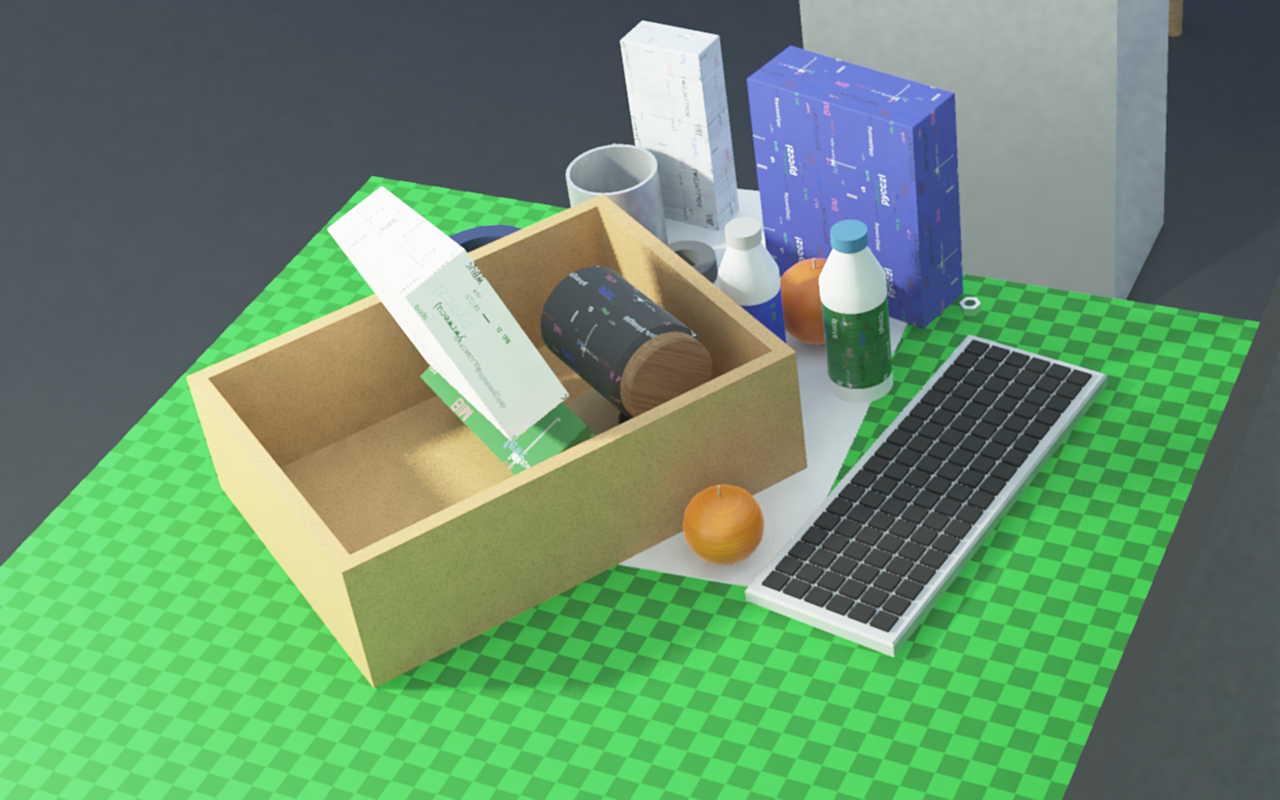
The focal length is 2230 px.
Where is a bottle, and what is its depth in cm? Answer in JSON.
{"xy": [855, 317], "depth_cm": 182.6}
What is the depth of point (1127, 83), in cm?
315.8
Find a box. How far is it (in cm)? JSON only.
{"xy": [449, 312], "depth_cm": 164.1}
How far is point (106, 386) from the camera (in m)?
3.562
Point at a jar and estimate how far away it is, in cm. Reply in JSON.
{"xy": [622, 341], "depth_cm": 177.1}
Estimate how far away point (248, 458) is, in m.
1.741
